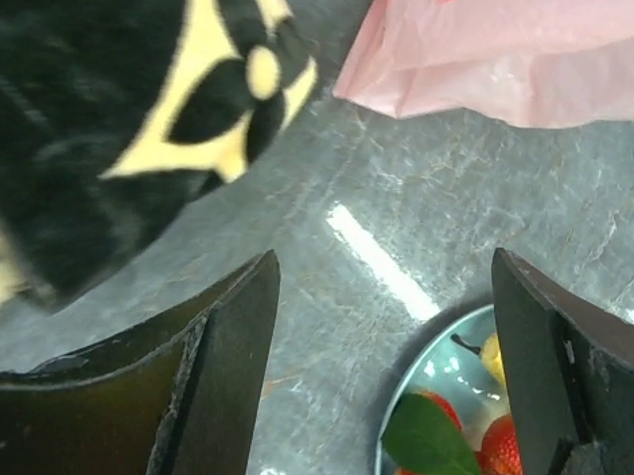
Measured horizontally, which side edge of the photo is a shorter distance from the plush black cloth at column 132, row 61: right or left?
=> left
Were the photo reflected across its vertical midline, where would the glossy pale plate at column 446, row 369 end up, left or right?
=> left
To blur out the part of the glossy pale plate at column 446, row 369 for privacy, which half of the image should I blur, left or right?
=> right
